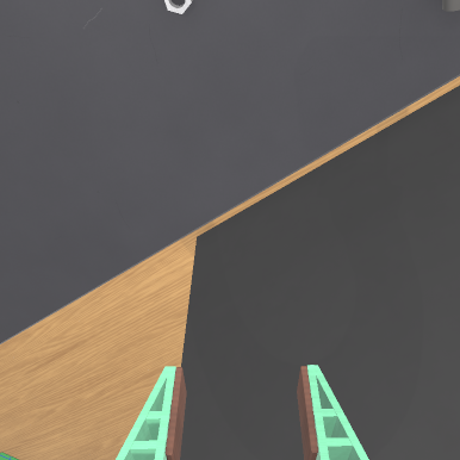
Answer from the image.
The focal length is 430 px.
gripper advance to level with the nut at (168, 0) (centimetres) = 12
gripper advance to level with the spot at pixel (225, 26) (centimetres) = 13
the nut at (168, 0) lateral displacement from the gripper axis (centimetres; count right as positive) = -3
